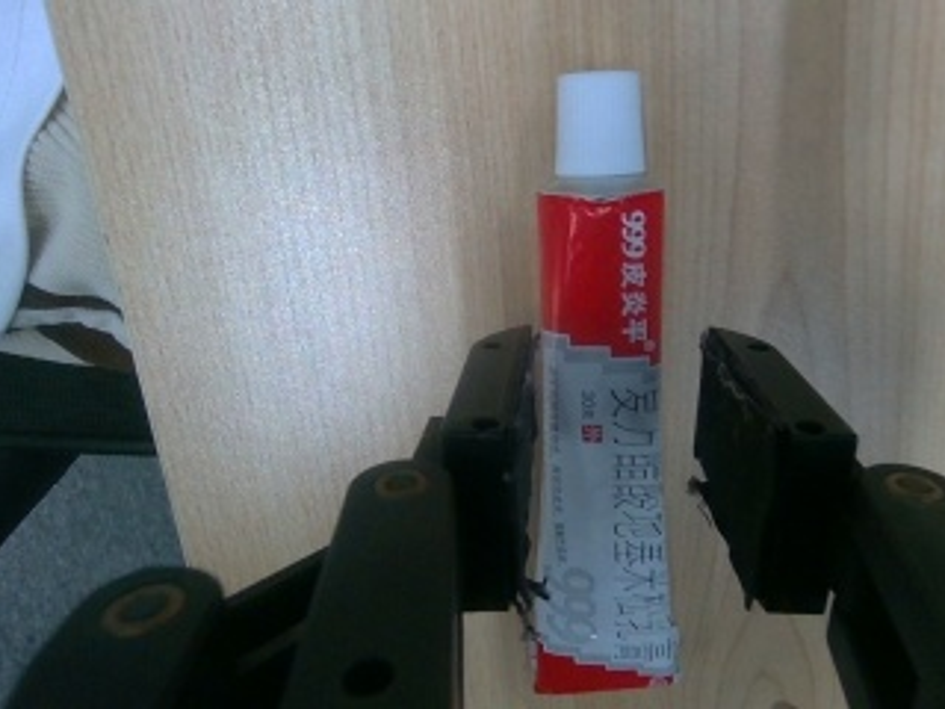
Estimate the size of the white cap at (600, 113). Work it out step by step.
Actual size ≈ 1.3 cm
Opposite edges: (600, 72), (600, 175)
Size in the image = 175 - 72 = 103 px
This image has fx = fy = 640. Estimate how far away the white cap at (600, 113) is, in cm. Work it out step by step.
Distance = focal length × actual size / size in the image = 640 × 1.3 / 103 = 8.1 cm
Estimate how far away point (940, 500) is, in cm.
6.7
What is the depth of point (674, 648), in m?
0.13
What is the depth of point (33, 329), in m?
0.23
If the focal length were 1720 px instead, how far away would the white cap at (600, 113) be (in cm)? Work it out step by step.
Distance = focal length × actual size / size in the image = 1720 × 1.3 / 103 = 21.7 cm
